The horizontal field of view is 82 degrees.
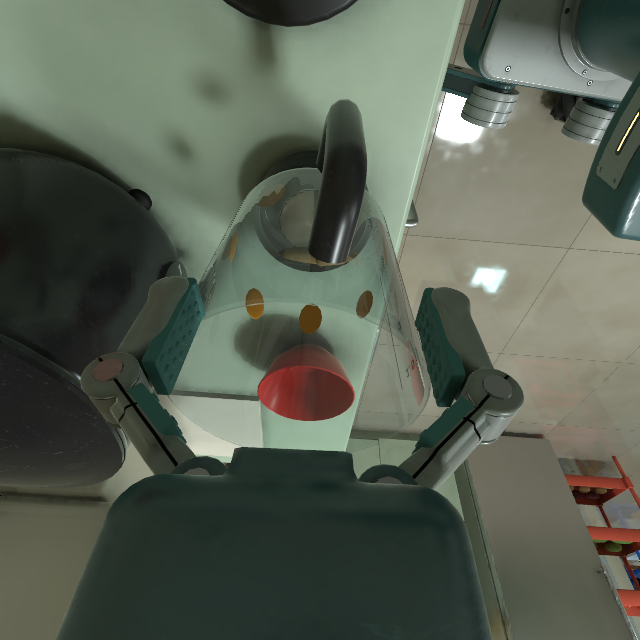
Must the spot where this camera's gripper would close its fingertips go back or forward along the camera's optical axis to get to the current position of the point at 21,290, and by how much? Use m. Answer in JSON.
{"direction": "forward", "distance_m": 0.097}

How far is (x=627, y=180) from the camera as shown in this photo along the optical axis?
0.35m

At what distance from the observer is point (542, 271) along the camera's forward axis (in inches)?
56.11

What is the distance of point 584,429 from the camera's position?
7.326 feet

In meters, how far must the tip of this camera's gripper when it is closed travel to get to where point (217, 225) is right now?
0.27

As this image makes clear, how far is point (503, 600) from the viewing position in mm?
1658

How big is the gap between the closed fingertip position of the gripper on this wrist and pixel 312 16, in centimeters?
20.8

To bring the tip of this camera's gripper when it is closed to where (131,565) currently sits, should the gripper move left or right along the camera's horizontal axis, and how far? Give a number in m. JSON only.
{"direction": "left", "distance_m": 0.022}

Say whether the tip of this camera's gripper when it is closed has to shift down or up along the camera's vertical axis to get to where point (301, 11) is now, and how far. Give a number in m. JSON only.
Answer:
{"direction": "up", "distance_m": 0.180}

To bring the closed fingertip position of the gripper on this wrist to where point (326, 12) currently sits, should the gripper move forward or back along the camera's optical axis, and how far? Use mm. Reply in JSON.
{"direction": "forward", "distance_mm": 104}

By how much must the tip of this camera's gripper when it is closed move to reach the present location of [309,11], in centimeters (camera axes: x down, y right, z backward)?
(-18.0, -0.3, -10.4)

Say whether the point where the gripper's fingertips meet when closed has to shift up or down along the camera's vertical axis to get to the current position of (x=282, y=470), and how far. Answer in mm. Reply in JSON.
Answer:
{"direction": "down", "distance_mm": 32}

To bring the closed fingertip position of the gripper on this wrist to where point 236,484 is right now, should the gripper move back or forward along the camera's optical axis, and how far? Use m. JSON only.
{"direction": "back", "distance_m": 0.061}

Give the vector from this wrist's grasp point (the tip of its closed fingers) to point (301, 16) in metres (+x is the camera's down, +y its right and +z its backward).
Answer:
(-0.179, -0.008, -0.106)

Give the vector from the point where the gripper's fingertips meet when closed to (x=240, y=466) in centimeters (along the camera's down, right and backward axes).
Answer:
(3.2, -1.0, 5.7)

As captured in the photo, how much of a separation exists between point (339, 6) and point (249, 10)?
0.06 meters

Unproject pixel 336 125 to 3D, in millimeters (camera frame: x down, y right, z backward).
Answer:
(-85, 7, -162)

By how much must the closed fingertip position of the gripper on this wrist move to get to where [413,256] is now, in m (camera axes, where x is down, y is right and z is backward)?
(-0.234, 0.358, -1.279)
